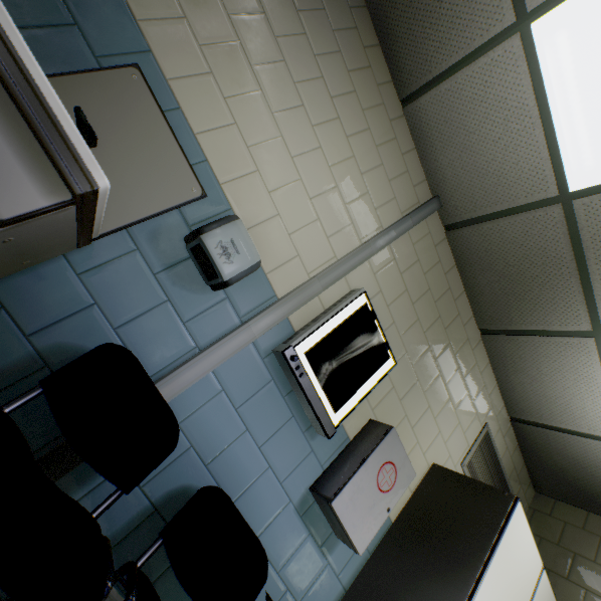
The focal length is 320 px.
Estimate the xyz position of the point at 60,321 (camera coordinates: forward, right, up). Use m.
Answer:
(1.20, -0.91, -0.08)

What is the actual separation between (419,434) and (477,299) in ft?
4.12

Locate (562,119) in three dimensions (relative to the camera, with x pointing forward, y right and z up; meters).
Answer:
(1.89, 1.48, 1.03)

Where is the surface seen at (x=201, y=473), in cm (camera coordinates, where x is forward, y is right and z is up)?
(146, -46, -80)

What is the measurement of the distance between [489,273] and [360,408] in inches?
61.0

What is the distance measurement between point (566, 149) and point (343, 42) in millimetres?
1523

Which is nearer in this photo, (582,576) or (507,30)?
(507,30)

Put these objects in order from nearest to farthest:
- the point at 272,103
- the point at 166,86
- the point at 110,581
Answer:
the point at 110,581, the point at 166,86, the point at 272,103

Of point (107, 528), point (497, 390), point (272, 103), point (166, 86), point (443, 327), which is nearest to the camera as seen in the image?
point (107, 528)

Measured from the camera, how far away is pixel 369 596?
180 centimetres

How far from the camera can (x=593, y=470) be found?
2.82 metres

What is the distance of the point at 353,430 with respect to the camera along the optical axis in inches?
79.3

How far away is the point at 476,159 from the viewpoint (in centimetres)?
228

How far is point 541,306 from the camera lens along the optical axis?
2.46 meters

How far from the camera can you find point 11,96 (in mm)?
688

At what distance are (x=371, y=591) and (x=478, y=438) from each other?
5.23ft

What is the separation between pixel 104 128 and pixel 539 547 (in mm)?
4553

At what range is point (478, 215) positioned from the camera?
8.06 feet

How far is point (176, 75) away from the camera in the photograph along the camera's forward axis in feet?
4.95

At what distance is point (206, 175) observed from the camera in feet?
5.13

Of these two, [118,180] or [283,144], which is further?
[283,144]

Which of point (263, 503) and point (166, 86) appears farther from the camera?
point (263, 503)

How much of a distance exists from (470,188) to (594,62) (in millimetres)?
841
